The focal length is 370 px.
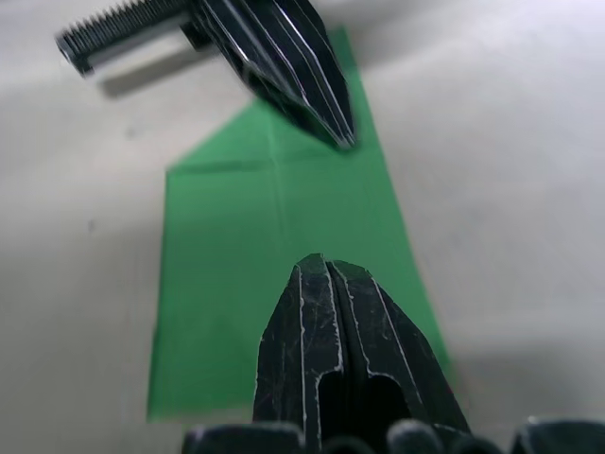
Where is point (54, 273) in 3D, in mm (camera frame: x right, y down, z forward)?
(-71, 14, 105)

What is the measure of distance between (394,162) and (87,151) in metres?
0.10

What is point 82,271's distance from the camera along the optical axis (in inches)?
4.16

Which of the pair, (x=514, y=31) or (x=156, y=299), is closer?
(x=156, y=299)

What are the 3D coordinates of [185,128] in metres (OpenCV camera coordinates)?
(-0.041, -0.034, 0.130)

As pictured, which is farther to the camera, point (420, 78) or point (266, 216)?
point (420, 78)

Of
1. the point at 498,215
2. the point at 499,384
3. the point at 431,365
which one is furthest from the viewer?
the point at 498,215

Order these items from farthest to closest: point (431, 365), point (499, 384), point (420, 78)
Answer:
1. point (420, 78)
2. point (499, 384)
3. point (431, 365)

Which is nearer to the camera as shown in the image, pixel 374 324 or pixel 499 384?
pixel 374 324

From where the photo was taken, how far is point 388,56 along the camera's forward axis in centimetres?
14.3

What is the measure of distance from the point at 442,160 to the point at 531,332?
0.06 metres

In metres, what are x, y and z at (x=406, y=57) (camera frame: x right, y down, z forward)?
(0.040, -0.064, 0.142)

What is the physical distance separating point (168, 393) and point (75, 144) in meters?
0.09

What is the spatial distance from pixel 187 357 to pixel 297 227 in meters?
0.05

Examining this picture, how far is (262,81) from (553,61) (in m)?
0.11

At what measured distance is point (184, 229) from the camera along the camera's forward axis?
0.11 m

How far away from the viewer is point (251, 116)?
133 mm

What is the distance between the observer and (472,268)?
0.342 ft

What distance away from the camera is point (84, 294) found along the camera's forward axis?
0.10m

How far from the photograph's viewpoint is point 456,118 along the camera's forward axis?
0.13 metres

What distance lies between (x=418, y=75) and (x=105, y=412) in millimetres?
145

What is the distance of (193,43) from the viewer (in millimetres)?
149

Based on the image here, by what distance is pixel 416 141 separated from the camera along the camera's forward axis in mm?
124
